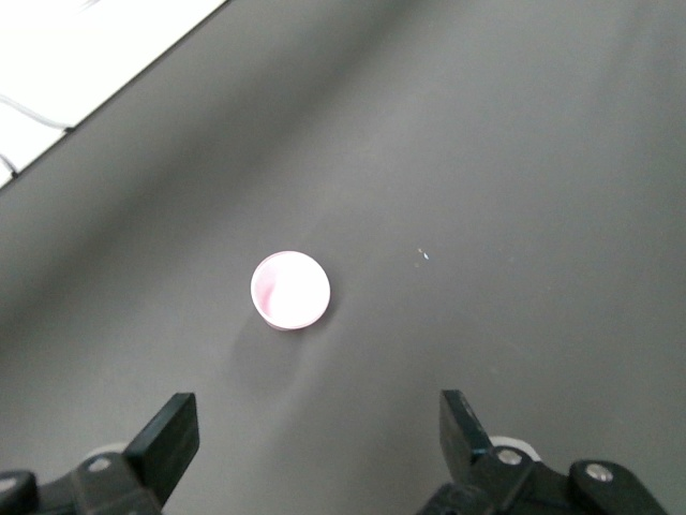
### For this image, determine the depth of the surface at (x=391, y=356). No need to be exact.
About 50 centimeters.

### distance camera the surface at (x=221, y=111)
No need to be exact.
Roughly 55 centimeters.

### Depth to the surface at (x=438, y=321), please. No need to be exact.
That's 52 centimeters.

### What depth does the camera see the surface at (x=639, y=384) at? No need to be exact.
Roughly 56 centimeters from the viewpoint.

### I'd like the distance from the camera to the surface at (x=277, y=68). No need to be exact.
59 centimeters or so.

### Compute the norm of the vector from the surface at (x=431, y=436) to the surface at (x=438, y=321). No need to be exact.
About 14 centimeters, straight-line.

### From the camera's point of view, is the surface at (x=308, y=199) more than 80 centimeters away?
no

